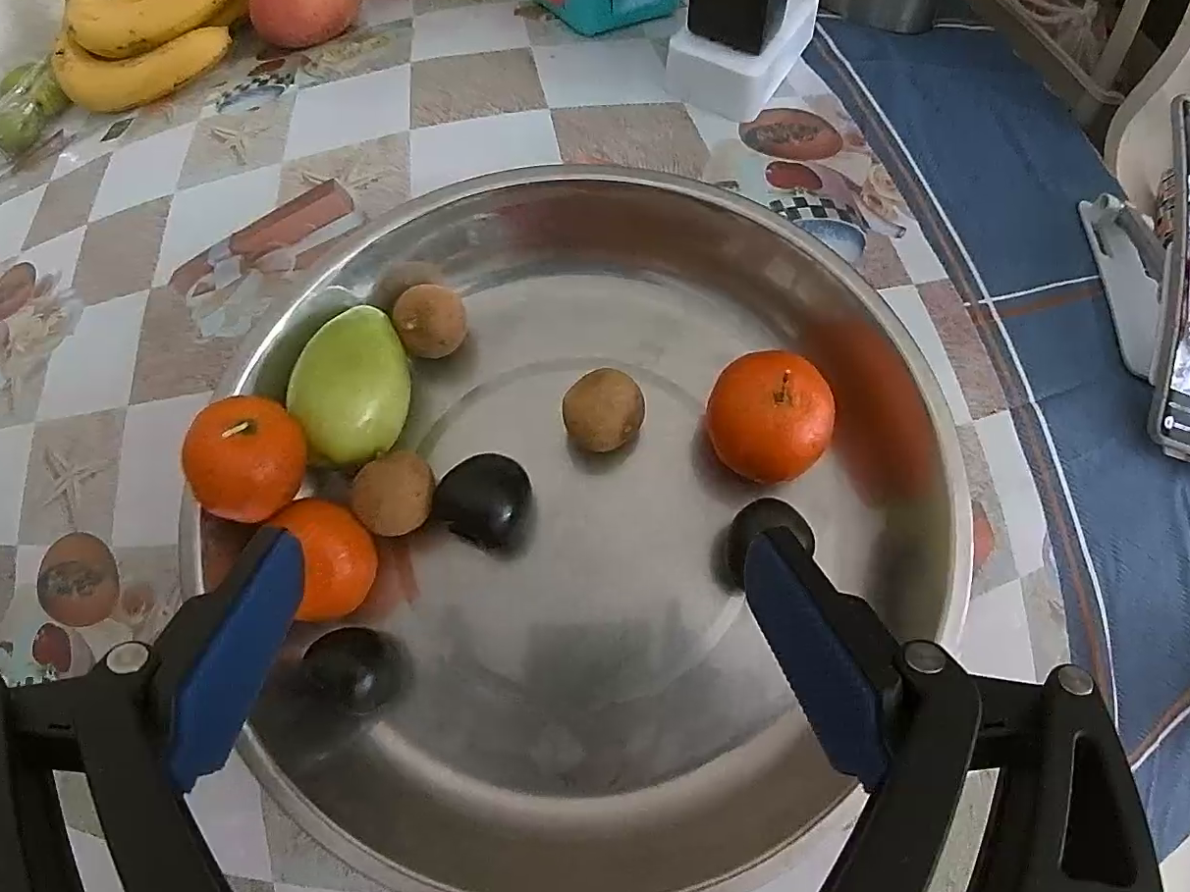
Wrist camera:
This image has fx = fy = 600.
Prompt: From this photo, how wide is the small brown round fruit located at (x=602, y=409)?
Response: About 0.025 meters.

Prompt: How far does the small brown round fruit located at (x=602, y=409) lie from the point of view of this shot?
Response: About 0.176 meters.

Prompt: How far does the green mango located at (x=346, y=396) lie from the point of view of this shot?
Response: About 0.175 meters.

